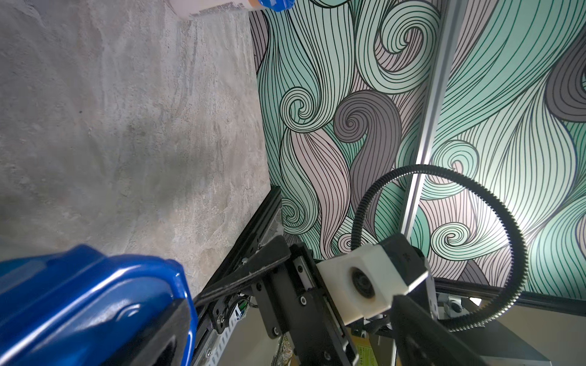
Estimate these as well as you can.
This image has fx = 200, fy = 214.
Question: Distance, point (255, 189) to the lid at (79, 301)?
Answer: Approximately 444 mm.

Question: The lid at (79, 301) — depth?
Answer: Approximately 64 mm.

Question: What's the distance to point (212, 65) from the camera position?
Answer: Approximately 332 mm.

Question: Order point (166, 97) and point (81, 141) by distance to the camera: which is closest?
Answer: Point (81, 141).

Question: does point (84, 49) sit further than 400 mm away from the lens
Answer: No.

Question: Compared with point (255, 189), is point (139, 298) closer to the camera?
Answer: Yes.

